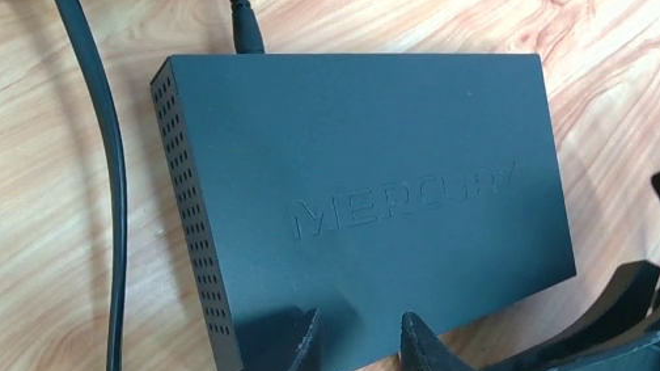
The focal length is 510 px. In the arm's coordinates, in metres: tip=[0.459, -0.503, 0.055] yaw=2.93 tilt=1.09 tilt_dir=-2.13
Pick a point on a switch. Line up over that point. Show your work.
Switch: pixel (368, 211)
Where the gripper would land: (341, 323)
Error right in the image ≈ 0.009 m
Error up in the image ≈ 0.036 m
Image right, in the arm's axes = (cos(yaw), sin(yaw)) = (cos(2.93), sin(2.93)) = (-0.978, 0.210)
Image up, in the arm's axes = (-sin(yaw), cos(yaw)) = (-0.210, -0.978)
Move = error right × image right + error up × image up = 0.009 × (-0.978, 0.210) + 0.036 × (-0.210, -0.978) = (-0.016, -0.033) m
New position = tip + move = (0.459, -0.503) + (-0.016, -0.033) = (0.443, -0.536) m
Distance to move = √((-0.016)² + (-0.033)²) = 0.037 m
Already lined up (within 0.02 m)? 0.037 ≥ 0.02, so no
